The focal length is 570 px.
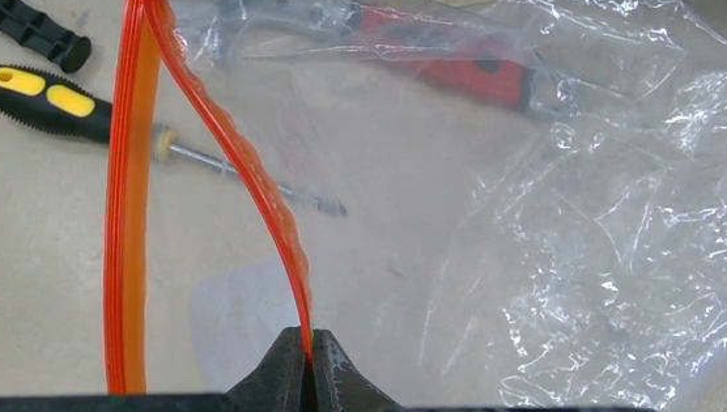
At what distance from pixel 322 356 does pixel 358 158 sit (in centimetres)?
20.4

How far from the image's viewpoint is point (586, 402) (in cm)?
29.5

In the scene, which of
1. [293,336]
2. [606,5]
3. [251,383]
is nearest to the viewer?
[251,383]

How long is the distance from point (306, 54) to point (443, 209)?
0.116 m

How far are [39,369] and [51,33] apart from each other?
0.182 meters

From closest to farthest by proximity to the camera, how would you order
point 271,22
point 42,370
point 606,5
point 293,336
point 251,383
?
point 251,383 → point 293,336 → point 42,370 → point 271,22 → point 606,5

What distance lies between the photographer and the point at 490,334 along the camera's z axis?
0.976 feet

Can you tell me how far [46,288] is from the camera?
28.4 centimetres

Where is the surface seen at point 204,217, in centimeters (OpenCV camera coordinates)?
(-8.5, 0.6, 29.7)

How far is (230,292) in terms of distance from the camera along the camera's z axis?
11.46 inches

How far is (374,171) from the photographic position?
0.309 m

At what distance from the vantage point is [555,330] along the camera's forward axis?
0.301 meters

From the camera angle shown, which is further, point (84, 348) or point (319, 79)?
point (319, 79)

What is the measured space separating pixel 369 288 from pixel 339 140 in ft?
0.267

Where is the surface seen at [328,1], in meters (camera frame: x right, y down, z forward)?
(-0.020, -0.115, 0.318)

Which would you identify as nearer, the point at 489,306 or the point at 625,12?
the point at 489,306

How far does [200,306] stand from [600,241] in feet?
0.701

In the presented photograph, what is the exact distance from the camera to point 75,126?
279 millimetres

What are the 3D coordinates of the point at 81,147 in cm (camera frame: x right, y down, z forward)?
(-15.5, -3.2, 29.9)

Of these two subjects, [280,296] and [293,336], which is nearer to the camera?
[293,336]

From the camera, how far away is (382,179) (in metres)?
0.309

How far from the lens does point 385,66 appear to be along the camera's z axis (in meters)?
0.321

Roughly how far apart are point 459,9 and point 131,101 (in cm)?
24.9
